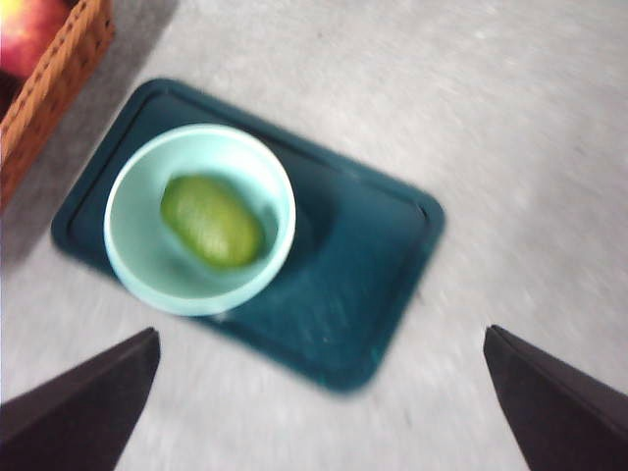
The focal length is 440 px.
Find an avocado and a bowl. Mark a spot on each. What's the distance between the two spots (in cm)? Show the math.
Avocado: at (212, 220), depth ~ 28.1 cm
Bowl: at (137, 264), depth ~ 28.4 cm
Difference across the image ~ 5.6 cm
Depth difference = 28.4 - 28.1 = 0.3 cm
Straight-line distance = sqrt(difference across the image**2 + depth difference**2) = sqrt(5.6**2 + 0.3**2) = 5.6 cm
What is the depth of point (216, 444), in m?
0.31
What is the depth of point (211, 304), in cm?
27.3
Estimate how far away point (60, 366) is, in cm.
32.2
